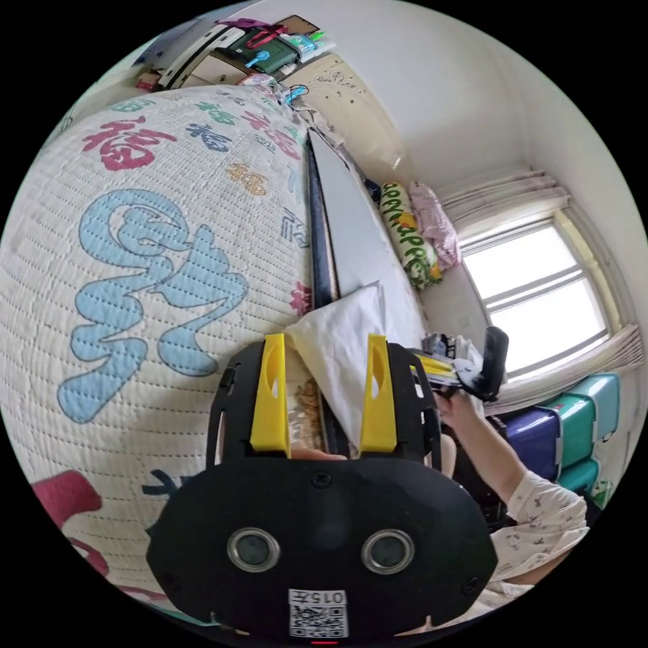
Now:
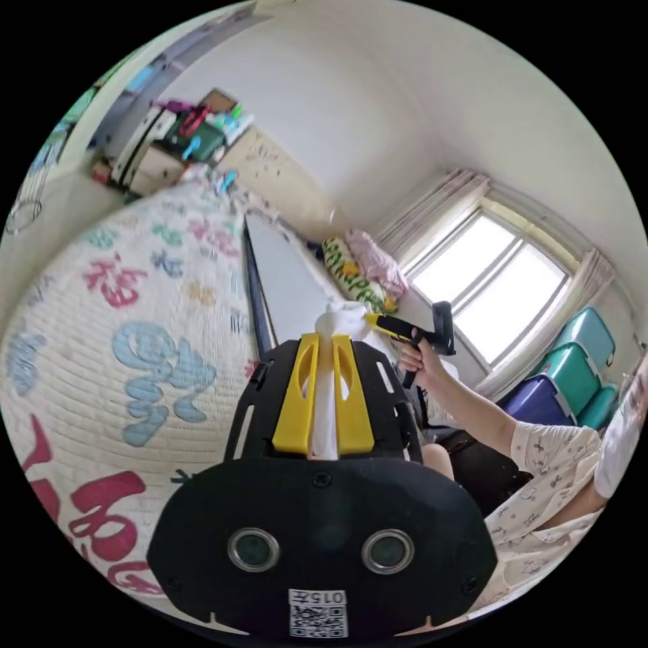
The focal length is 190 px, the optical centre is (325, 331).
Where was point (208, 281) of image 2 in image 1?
[259, 167]
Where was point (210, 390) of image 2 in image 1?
[233, 318]
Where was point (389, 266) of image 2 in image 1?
[449, 234]
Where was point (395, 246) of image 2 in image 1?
[458, 215]
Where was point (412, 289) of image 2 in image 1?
[463, 266]
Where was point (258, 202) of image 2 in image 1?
[322, 124]
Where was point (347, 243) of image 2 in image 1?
[410, 194]
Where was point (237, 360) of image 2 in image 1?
[283, 280]
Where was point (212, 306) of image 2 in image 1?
[260, 197]
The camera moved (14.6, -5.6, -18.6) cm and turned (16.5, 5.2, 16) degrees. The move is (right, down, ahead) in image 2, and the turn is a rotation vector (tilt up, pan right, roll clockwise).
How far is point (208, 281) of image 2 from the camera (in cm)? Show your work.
Match in image 1: (259, 167)
Lens distortion: too large to triangulate
Depth ≈ 66.9 cm
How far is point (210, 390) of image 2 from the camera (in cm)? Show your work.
Match in image 1: (233, 318)
Lens distortion: too large to triangulate
Depth ≈ 42.6 cm
